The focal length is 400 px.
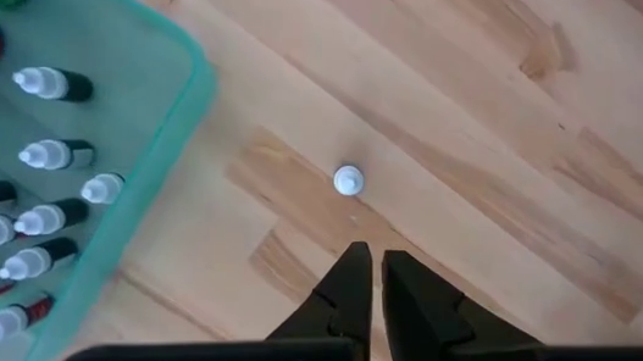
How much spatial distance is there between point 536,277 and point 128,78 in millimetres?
316

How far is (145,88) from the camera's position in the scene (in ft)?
0.891

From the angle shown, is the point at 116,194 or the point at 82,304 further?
the point at 82,304

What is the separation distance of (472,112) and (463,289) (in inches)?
4.95

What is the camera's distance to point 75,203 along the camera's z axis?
0.274 metres

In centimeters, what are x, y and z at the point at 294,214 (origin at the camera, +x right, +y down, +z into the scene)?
(-1.8, 2.3, 27.5)

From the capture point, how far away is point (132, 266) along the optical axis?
28.4cm

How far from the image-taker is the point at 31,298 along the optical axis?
0.278 meters

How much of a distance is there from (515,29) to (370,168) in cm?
13.8

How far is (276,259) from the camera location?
0.279m

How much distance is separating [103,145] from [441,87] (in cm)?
23.2

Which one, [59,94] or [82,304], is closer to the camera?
[59,94]

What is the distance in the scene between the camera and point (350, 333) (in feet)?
0.196

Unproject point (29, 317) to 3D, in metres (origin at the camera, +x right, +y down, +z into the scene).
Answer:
(-0.191, 0.090, 0.266)

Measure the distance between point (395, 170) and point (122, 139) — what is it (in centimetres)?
18.7

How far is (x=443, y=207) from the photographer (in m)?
0.271

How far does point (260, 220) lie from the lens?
277 millimetres

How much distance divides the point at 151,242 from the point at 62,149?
80 millimetres

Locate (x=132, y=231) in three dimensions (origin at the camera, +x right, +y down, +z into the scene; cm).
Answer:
(-13.1, 3.5, 28.1)

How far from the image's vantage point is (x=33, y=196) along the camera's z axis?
0.924 ft
